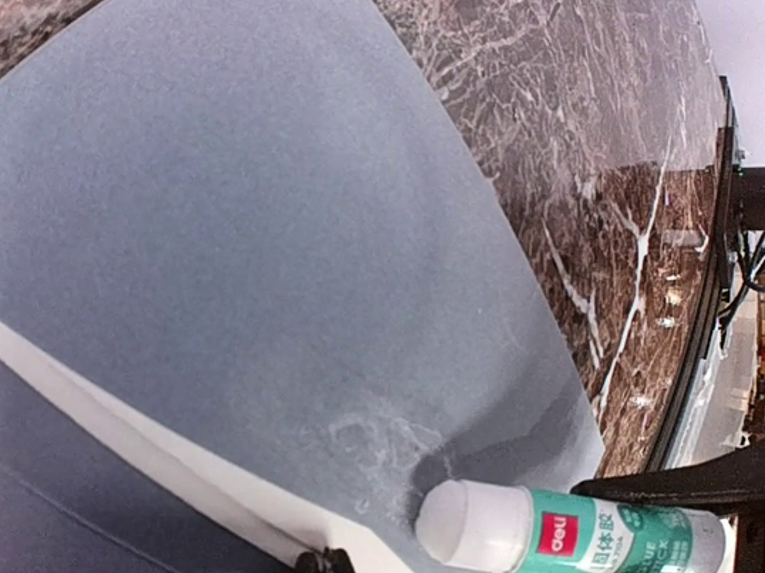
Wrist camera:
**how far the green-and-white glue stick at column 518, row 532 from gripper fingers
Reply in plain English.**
Measured at the fingertips, my distance to the green-and-white glue stick at column 518, row 532 is 1.7 inches.

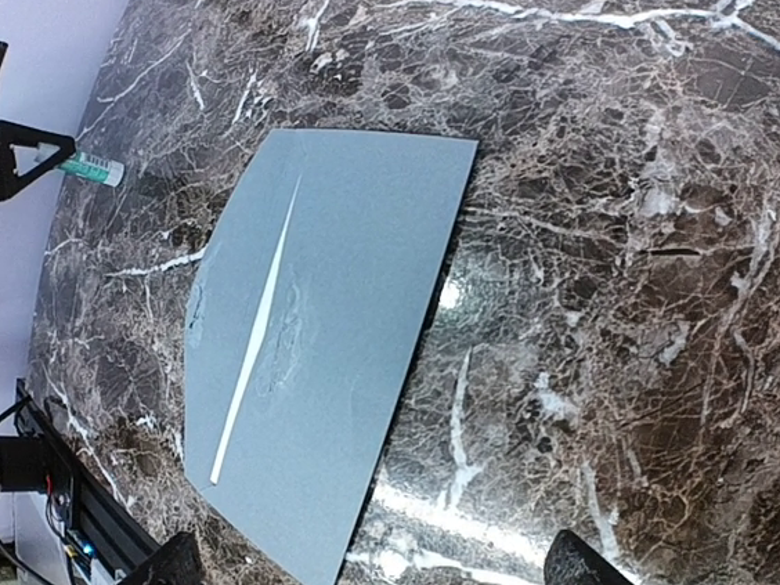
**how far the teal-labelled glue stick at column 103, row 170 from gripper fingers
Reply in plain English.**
Measured at the fingertips, my distance to the teal-labelled glue stick at column 103, row 170 is 16.6 inches.

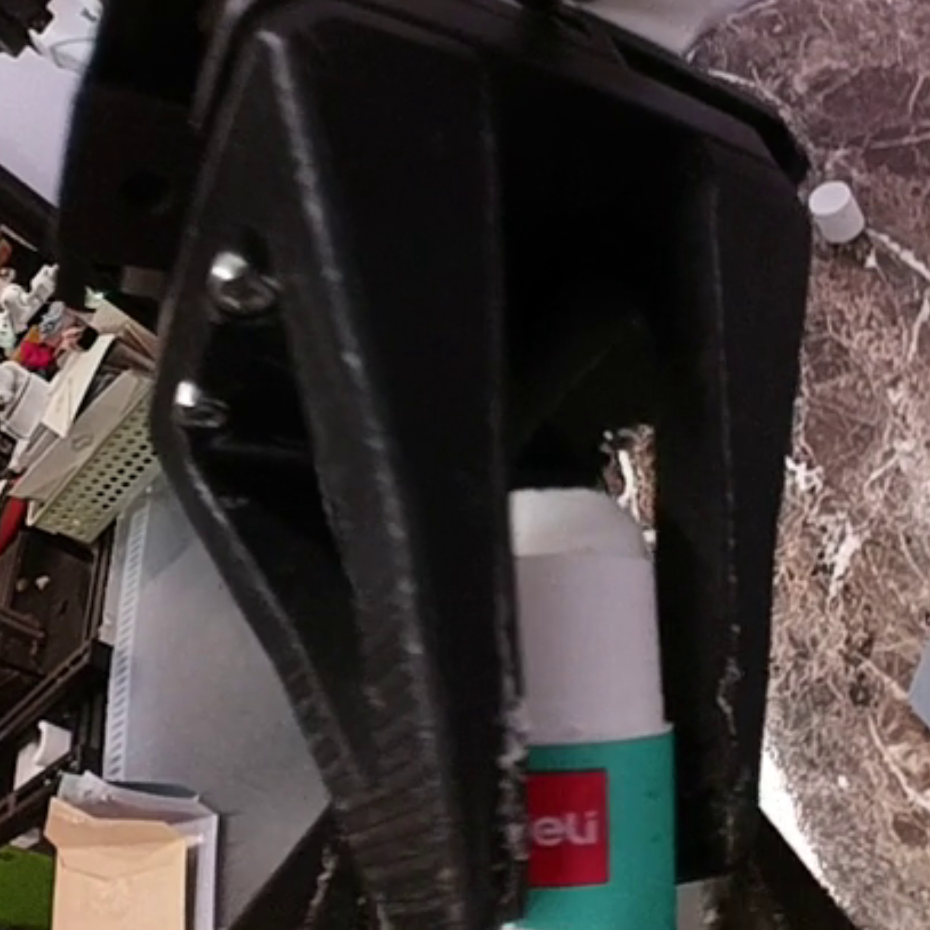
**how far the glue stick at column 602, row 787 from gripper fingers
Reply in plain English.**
Measured at the fingertips, my distance to the glue stick at column 602, row 787 is 1.6 inches.

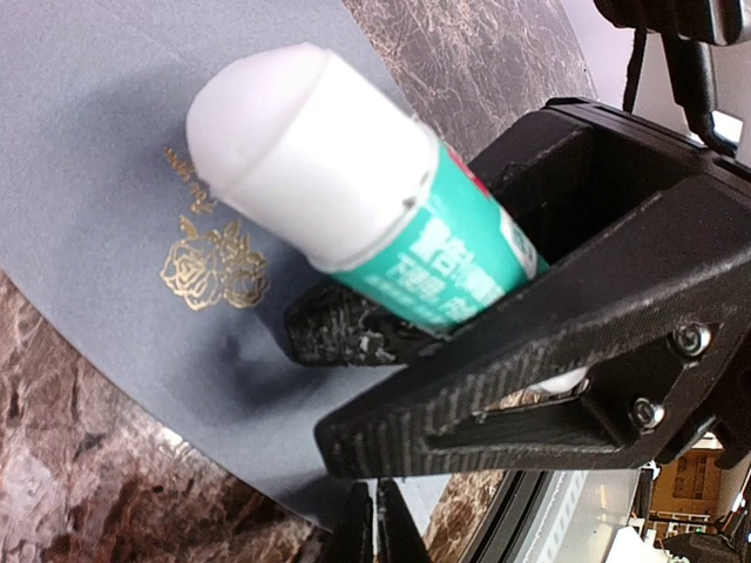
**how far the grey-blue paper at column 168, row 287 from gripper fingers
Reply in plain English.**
Measured at the fingertips, my distance to the grey-blue paper at column 168, row 287 is 2.8 inches.

